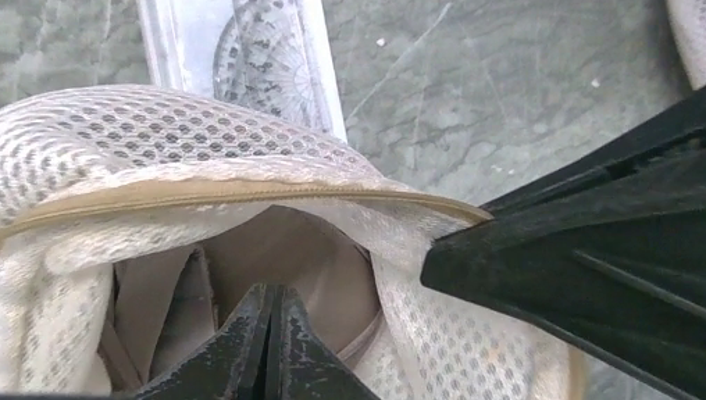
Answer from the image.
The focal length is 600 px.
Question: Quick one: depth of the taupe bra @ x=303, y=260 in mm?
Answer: Around 197 mm.

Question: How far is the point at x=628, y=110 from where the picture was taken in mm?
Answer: Around 359 mm.

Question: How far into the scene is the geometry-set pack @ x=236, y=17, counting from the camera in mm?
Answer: Around 263 mm.

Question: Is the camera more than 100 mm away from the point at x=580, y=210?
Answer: Yes.

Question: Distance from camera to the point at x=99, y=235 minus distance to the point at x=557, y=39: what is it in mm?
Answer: Around -217 mm.

